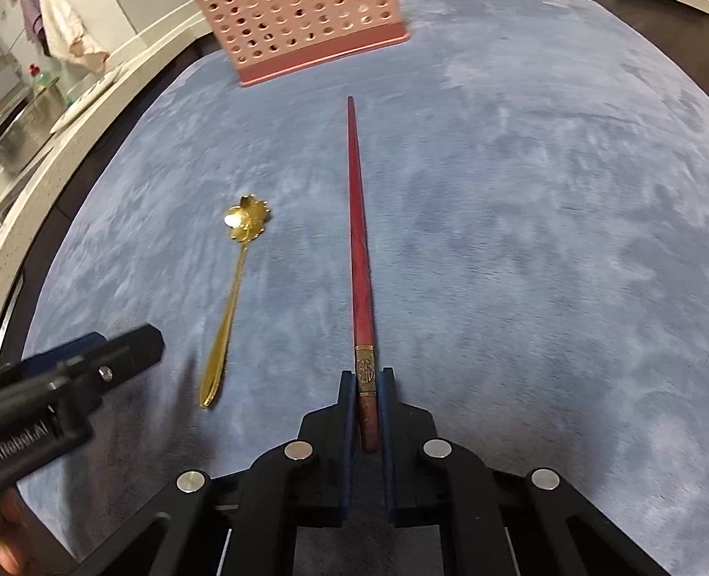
Q: Quick one: depth of the surface at (314, 202)?
A: 191 mm
Q: Quick one: depth of the gold spoon near (246, 221)?
A: 185 mm
Q: Quick one: depth of the pink holder near (305, 13)?
A: 248 mm
Q: Quick one: depth of the surface at (204, 389)?
A: 148 mm
Q: Quick one: depth of the red chopstick near (358, 232)?
A: 168 mm
Q: Quick one: depth of the surface at (308, 445)?
A: 76 mm
Q: Is the surface at (343, 36) nearer to the point the photo was taken from than the surface at (417, 12)? (yes/no)
A: yes
Q: Does the surface at (550, 319) fall at a range of less than 260 mm from the camera? (yes/no)
A: yes
